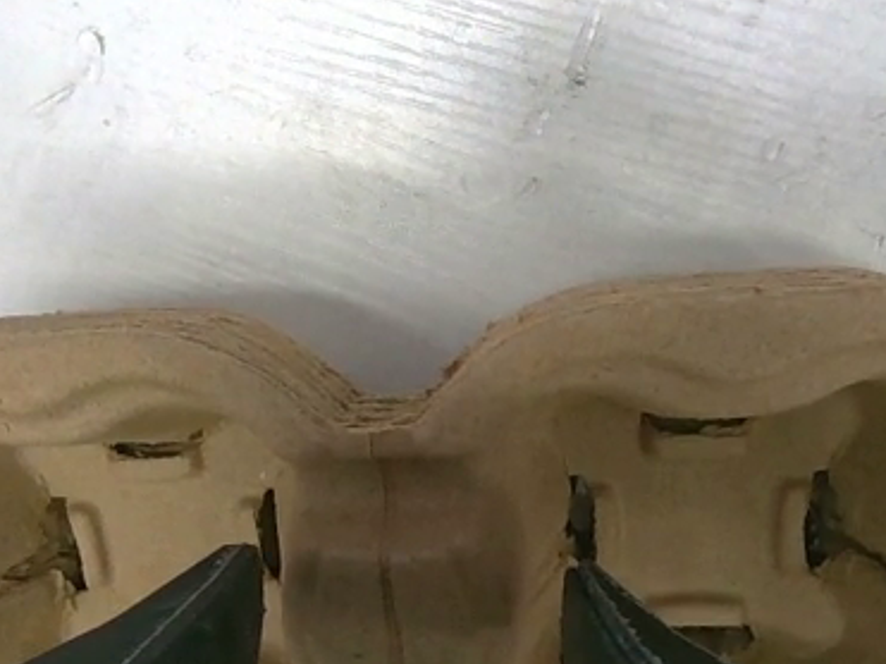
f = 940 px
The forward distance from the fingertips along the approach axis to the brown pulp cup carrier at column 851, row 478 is 1 inch.
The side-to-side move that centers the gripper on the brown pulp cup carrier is 3 inches to the right.
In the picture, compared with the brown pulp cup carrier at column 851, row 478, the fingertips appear lower.
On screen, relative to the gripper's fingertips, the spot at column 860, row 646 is lower.
